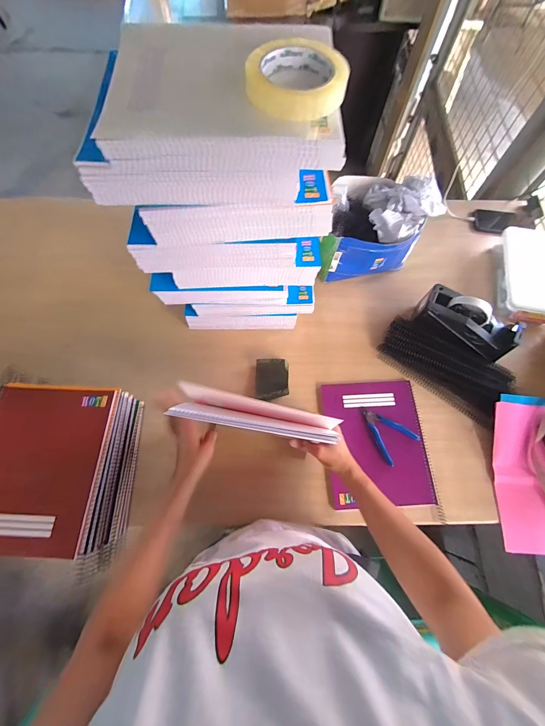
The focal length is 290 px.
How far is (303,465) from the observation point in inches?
23.06

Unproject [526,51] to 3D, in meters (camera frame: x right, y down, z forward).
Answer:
(0.751, -0.919, 0.851)

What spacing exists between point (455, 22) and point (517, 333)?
1.657 m

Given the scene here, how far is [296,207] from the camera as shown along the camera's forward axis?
37.7 cm

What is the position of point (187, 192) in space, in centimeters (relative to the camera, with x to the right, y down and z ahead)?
(-10.2, -20.6, 34.8)

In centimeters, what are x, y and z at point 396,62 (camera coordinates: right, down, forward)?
(77.5, -188.5, 180.6)

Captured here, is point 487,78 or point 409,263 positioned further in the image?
point 487,78

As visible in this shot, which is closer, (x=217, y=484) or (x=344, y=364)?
(x=217, y=484)

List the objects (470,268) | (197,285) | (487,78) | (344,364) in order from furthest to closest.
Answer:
(487,78) > (470,268) > (344,364) > (197,285)

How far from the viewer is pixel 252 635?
0.666 ft

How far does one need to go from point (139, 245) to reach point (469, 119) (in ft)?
4.697

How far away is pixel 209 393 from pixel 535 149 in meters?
1.093

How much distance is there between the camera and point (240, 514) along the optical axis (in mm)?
585

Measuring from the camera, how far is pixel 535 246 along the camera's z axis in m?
0.728

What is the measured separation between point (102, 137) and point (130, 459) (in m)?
0.509

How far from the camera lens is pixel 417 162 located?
5.342 ft

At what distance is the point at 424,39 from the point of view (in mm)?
1436

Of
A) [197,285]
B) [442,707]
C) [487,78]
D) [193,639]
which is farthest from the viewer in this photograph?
[487,78]

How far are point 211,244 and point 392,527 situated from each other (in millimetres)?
498

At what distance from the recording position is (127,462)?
0.553 metres

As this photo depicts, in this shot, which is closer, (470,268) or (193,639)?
(193,639)

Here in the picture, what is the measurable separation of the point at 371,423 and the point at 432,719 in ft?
1.540

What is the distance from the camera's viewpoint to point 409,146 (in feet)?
5.753
